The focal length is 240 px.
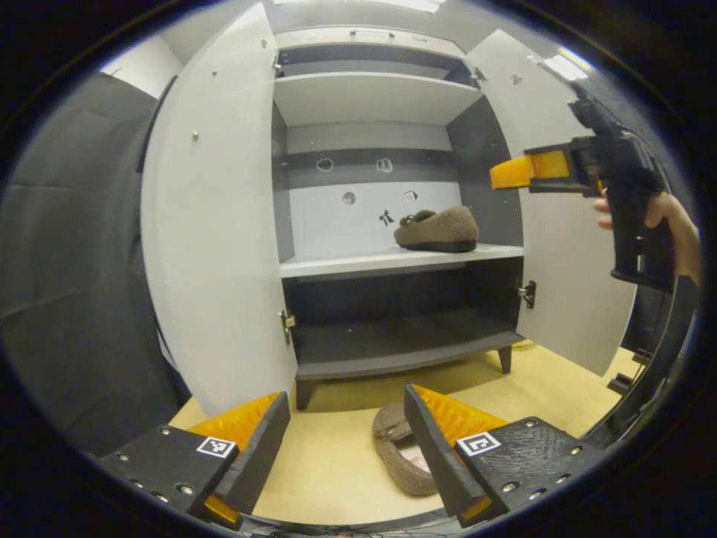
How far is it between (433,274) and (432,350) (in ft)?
0.91

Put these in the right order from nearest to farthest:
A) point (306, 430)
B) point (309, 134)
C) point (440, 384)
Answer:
1. point (306, 430)
2. point (440, 384)
3. point (309, 134)

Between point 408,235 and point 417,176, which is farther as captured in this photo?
point 417,176

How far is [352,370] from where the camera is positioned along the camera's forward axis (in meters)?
0.35

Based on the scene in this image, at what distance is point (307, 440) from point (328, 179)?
0.69m

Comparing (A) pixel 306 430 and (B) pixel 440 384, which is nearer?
(A) pixel 306 430

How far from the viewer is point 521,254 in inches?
15.16

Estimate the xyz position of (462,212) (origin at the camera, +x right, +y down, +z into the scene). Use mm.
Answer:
(172, -105, 357)

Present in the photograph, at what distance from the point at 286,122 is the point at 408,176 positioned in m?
0.40

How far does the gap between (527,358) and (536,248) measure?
0.34 metres

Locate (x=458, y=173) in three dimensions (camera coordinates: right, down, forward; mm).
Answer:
(301, -319, 615)

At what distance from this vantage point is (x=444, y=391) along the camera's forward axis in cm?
41.0

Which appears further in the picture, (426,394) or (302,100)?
(302,100)

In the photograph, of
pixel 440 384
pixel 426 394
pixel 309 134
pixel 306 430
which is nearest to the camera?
pixel 426 394

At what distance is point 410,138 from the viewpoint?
60.4 centimetres

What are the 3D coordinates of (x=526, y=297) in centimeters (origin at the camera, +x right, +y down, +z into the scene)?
(32.4, 6.0, 37.5)

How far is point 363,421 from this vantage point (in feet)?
1.17

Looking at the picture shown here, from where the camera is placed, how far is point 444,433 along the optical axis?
8.5cm

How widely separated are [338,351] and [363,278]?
23.8 cm

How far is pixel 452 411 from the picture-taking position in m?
0.10

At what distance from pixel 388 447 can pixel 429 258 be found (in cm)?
34.6

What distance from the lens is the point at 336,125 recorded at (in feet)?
1.94

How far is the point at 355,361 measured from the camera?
38.1 centimetres
